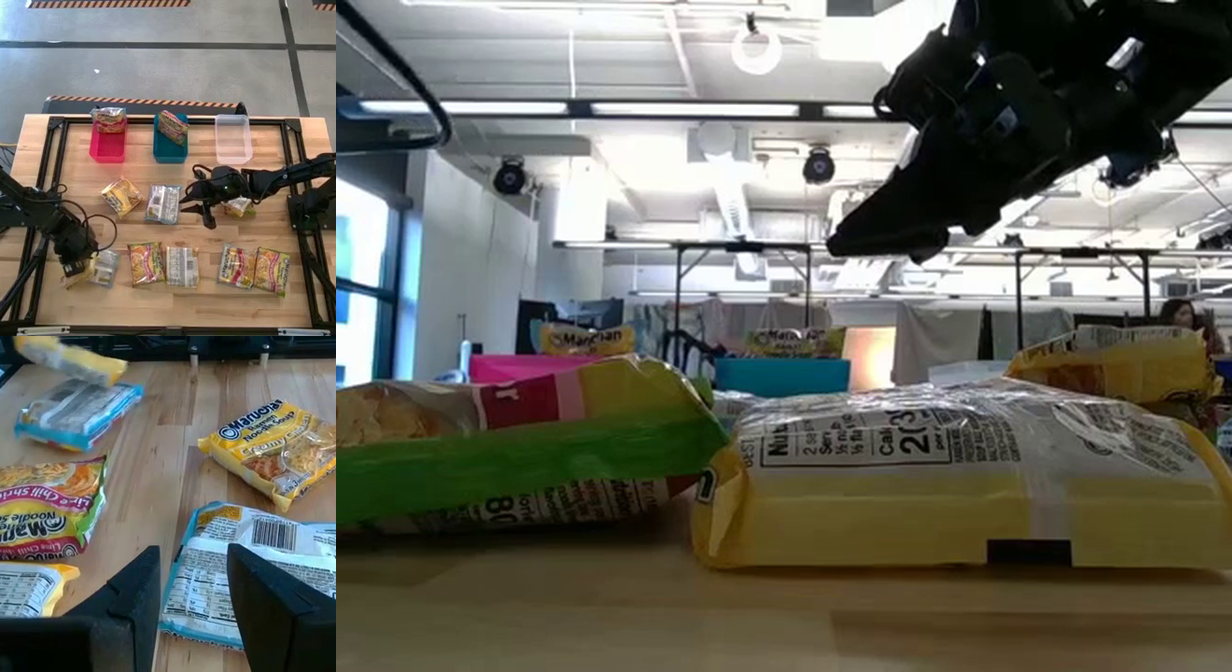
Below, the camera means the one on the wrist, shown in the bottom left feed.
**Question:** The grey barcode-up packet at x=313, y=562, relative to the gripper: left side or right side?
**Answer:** right

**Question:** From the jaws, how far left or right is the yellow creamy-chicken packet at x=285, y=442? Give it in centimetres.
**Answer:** right by 10.1cm

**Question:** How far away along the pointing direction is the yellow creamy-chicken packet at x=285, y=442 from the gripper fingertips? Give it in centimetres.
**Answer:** 19.7cm

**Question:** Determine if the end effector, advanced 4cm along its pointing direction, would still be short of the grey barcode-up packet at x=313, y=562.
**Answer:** yes

